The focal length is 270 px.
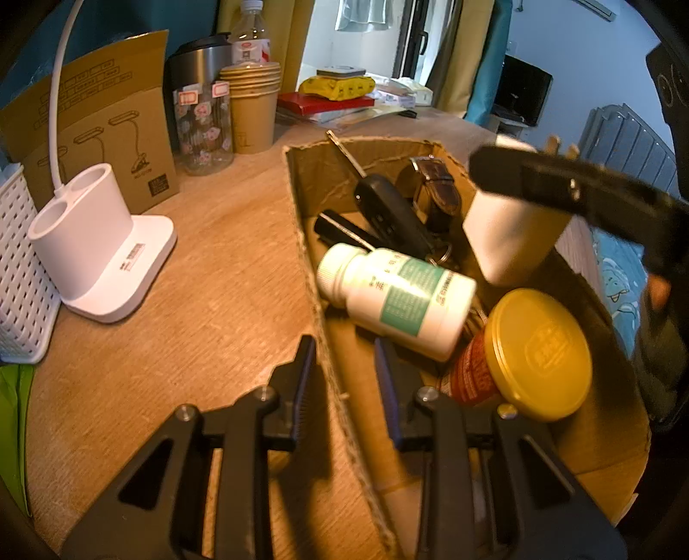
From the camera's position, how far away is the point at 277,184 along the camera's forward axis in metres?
0.248

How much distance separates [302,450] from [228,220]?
0.180 metres

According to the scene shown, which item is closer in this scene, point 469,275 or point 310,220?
point 469,275

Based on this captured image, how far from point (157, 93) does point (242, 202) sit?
5.51 inches

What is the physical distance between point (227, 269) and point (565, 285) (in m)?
0.206

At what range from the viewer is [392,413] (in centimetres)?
7.6

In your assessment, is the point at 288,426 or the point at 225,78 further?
the point at 225,78

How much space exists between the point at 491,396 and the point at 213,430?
0.093 metres

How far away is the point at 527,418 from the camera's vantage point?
0.208 ft

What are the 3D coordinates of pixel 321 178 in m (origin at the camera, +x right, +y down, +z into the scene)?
(-0.016, -0.074, 0.187)

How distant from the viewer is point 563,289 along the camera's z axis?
0.332 feet

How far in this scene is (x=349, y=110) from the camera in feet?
1.340

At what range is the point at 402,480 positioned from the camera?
0.314 ft

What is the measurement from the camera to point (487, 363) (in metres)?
0.076

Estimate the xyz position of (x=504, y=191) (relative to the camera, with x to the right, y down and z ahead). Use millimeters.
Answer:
(56, -30, 75)

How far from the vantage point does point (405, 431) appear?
65mm

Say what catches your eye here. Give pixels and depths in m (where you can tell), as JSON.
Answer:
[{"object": "watch", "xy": [435, 185], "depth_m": 0.147}, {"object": "car key", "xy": [387, 211], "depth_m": 0.154}, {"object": "gold-lidded jar", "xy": [534, 353], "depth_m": 0.074}, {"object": "white basket", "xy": [17, 275]}, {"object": "clear jar", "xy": [202, 125]}, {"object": "white pill bottle", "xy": [396, 288], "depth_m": 0.118}]

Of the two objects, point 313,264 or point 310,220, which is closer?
point 313,264
